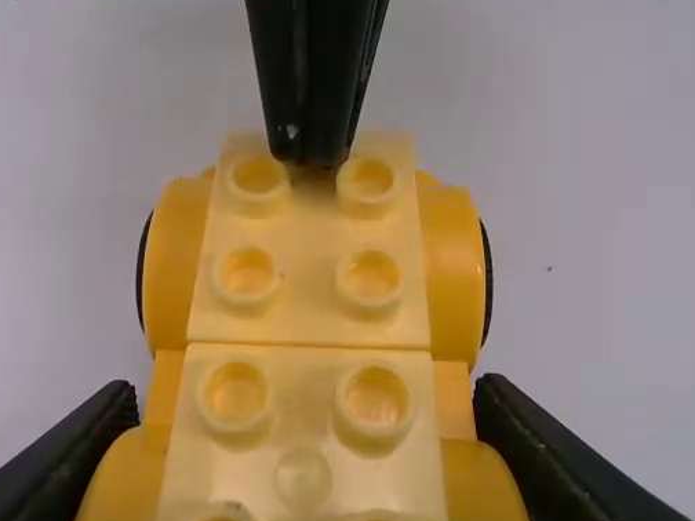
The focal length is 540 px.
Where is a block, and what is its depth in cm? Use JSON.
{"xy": [298, 441], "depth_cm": 6.1}
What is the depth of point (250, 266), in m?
0.074
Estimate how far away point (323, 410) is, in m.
0.063
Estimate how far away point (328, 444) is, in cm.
6.1
